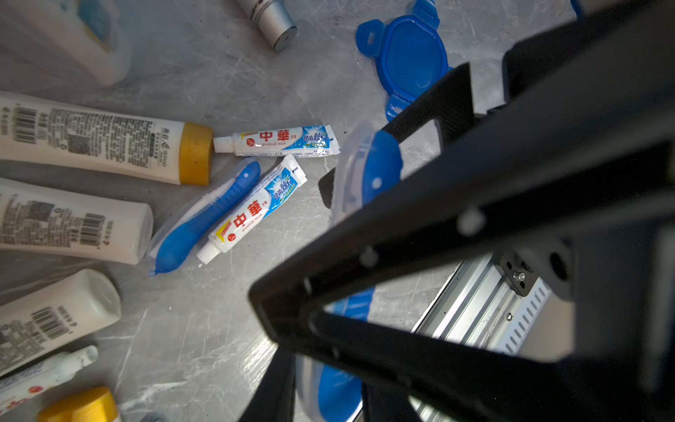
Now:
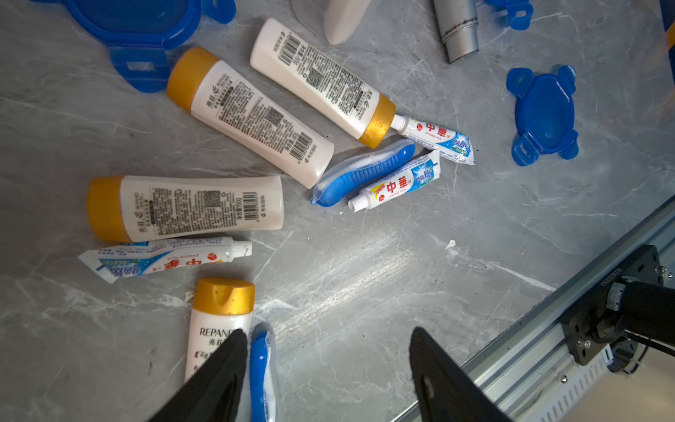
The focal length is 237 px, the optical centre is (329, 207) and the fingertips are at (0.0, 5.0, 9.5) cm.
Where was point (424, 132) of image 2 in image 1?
[259, 145]
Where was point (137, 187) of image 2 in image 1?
out of view
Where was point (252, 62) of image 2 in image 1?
out of view
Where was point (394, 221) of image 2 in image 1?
[269, 247]
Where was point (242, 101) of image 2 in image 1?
out of view
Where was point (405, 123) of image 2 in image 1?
[233, 144]
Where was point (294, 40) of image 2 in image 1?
[26, 111]
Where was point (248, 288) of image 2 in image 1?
[101, 400]
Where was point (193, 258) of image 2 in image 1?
[11, 401]
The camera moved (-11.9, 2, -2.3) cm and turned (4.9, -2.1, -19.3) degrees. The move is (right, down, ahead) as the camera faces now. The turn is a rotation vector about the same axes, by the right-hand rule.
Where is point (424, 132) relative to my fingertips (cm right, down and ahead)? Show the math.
In image 1: (259, 145)
Lens distortion: small
Without the rotation = (259, 145) rotated by (-4.9, 2.1, 19.3) degrees = (290, 149)
Shift in x = 290 − 424 = -134 px
Pixels from centre = 290 − 329 = -39 px
Depth = (focal length × move right − pixels from centre × move ahead) / shift = (237 × (-11.9) − (-39) × (-2.3)) / (-134) = (-2820.3 − 89.7) / (-134) = -2910 / (-134) = 21.7 cm
Right of the camera ≈ 8.7 cm
Down from the camera ≈ -6.5 cm
From the fingertips = (right, down, depth) − fingertips = (8.7, -6.5, 21.7) − (0.0, 5.0, 9.5) = (8.7, -11.5, 12.2) cm
If I closed now, would that point be between the fingertips? no
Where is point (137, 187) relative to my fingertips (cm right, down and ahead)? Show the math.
In image 1: out of view, so can't triangulate
Depth ≈ 15.0 cm
Right of the camera = (x − centre x) × depth / focal length = (137 − 329) × 15.0 / 237 = -12.2 cm
Down from the camera = (y − centre y) × depth / focal length = (187 − 207) × 15.0 / 237 = -1.3 cm
From the fingertips = (right, down, depth) − fingertips = (-12.2, -1.3, 15.0) − (0.0, 5.0, 9.5) = (-12.2, -6.3, 5.5) cm
If I closed now, would that point be between the fingertips? no
